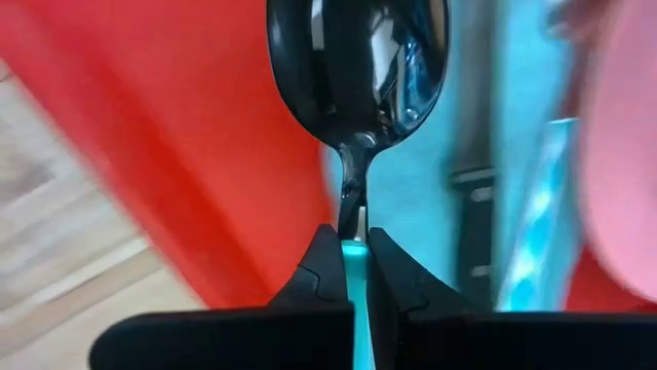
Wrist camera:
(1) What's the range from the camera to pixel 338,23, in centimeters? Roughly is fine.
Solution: approx. 9 cm
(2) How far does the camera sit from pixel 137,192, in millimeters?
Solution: approx. 145 mm
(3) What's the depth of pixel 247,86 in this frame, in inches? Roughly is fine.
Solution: approx. 5 in
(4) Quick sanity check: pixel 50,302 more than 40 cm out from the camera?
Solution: no
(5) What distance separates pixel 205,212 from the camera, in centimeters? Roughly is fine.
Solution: approx. 15 cm
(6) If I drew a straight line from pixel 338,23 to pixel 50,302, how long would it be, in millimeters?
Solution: approx. 207 mm
